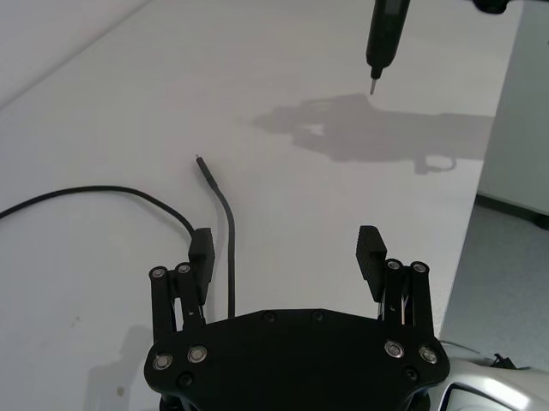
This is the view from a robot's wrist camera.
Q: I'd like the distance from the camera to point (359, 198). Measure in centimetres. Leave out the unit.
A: 28.9
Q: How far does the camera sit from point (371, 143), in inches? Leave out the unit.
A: 12.8
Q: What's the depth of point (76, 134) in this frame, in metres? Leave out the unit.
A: 0.356
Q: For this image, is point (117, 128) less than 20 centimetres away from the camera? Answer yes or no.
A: No
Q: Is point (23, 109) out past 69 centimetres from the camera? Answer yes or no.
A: No
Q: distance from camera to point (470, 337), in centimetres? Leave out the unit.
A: 88.9
